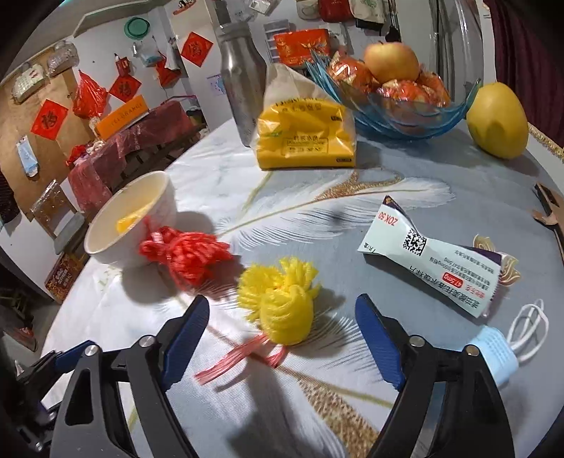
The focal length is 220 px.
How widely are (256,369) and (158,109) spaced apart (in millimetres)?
1724

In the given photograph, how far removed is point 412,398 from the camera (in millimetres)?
44

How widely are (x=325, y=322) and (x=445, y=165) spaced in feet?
0.815

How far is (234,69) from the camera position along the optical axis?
0.234m

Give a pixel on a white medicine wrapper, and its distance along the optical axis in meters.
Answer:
(434, 257), 0.104 meters

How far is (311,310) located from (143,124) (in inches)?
63.34

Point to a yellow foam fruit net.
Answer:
(282, 299)

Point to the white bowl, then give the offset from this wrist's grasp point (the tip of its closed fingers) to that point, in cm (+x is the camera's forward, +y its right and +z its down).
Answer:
(102, 233), offset (5.6, -20.8, -4.4)

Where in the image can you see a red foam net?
(187, 254)

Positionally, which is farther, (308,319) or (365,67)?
(365,67)

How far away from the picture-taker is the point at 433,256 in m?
0.104

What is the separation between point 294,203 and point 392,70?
23.2cm

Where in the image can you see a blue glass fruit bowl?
(405, 120)

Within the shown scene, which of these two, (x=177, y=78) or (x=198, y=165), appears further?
(x=177, y=78)

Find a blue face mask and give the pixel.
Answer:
(499, 349)

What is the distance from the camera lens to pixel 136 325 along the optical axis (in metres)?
0.149

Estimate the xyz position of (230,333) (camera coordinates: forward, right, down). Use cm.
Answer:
(13.5, -3.6, 6.4)

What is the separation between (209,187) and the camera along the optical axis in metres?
0.269

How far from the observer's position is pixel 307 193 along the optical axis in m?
0.217

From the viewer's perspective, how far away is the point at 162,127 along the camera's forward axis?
1.261 m

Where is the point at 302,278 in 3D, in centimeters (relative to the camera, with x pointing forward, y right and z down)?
(12.7, 1.1, 2.3)

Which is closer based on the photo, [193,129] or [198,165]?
[198,165]

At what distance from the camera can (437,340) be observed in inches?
3.95
